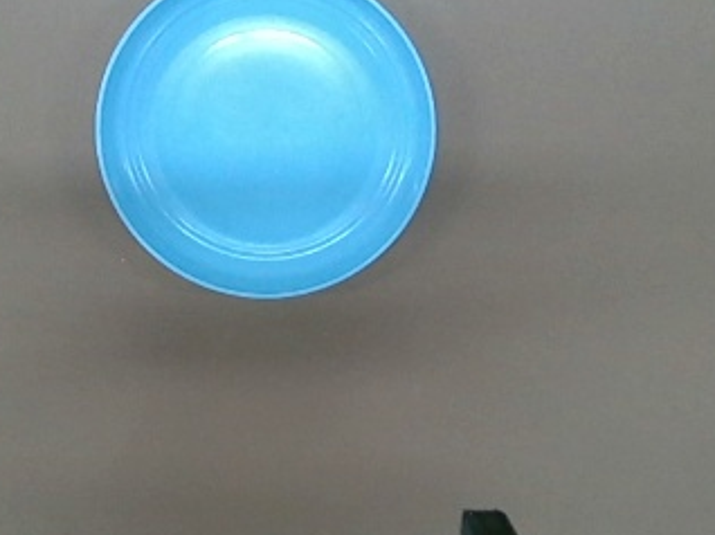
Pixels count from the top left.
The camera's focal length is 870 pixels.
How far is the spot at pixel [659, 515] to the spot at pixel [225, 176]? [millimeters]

Looks like 368 mm.

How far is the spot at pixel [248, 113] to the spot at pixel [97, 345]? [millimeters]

Looks like 179 mm.

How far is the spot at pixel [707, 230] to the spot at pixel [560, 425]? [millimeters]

Looks like 155 mm.

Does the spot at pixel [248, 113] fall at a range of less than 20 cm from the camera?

No

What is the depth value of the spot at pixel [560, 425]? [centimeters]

59.4 cm from the camera.

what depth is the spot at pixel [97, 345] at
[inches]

Estimated at 21.7 in.

